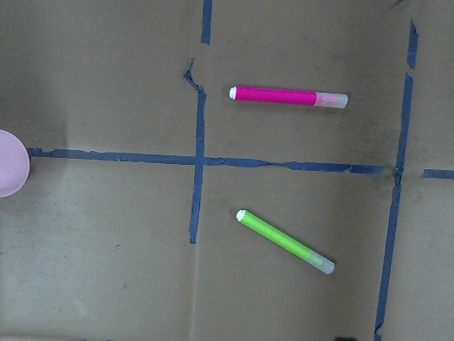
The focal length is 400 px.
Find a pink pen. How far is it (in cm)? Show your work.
Position in the image: (249, 94)
Edges: (229, 92), (348, 101)
Span in the image = √((348 − 229)² + (101 − 92)²) = 119 px
True span ≈ 13.7 cm
Depth = focal length × true span / span in the image = 400 × 13.7 / 119 = 46.1 cm
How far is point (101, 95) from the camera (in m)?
0.473
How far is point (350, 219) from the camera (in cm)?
48.6
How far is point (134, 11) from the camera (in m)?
0.461
